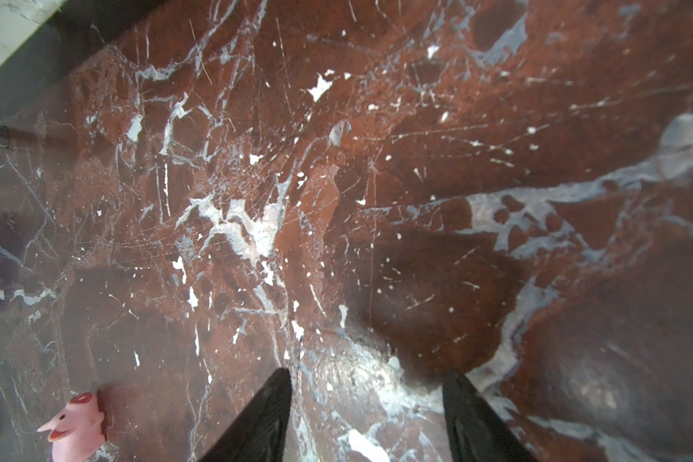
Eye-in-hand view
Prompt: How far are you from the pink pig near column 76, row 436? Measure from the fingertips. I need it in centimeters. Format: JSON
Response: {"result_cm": 26.2}

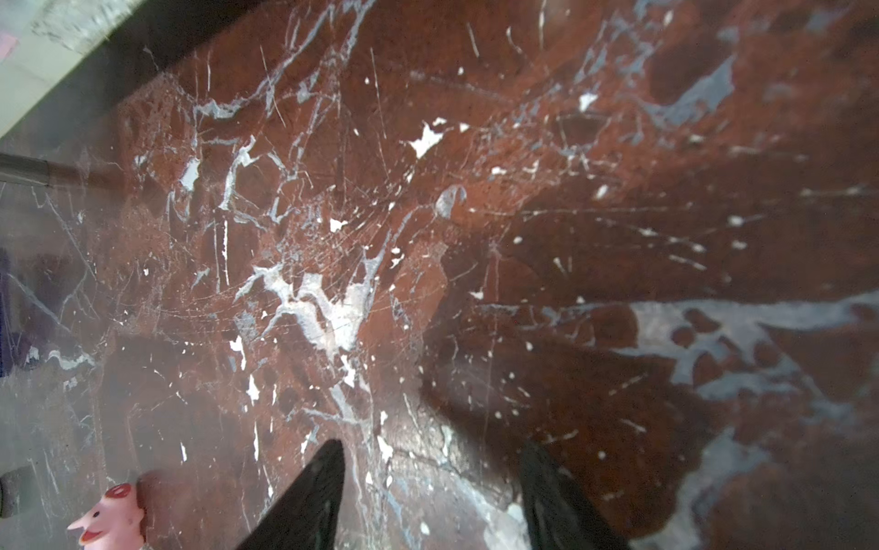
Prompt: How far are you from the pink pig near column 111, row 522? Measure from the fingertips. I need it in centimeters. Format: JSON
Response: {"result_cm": 25.1}

